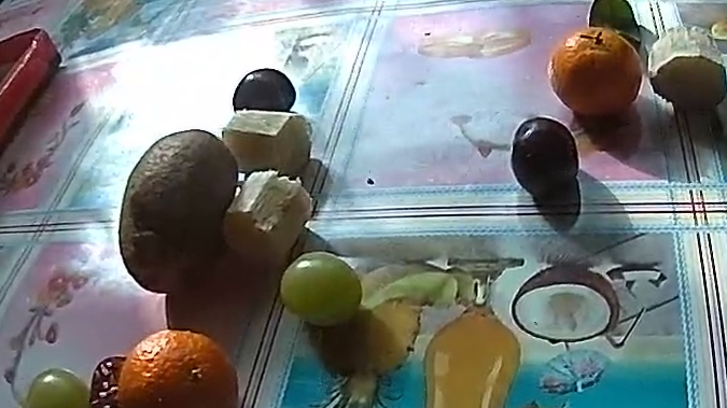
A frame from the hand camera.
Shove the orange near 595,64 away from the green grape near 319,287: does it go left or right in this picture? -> right
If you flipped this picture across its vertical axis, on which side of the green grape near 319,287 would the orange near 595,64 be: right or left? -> left
